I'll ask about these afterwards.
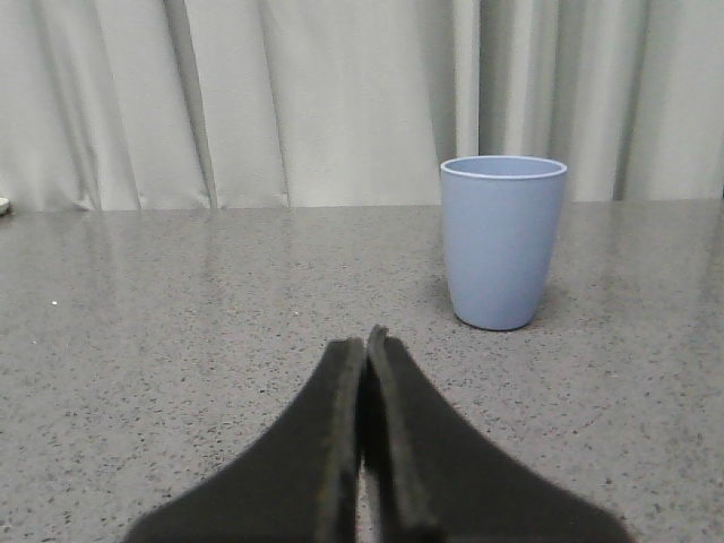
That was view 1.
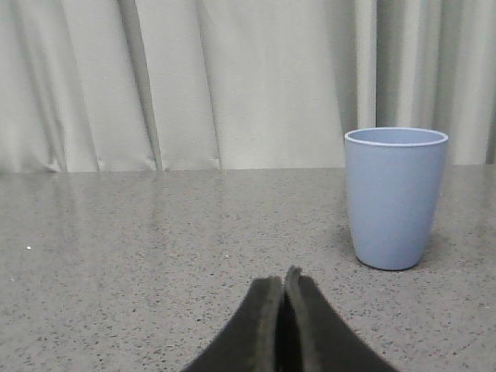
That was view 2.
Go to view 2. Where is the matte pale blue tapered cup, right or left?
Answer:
Right.
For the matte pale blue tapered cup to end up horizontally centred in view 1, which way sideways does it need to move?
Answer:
Left.
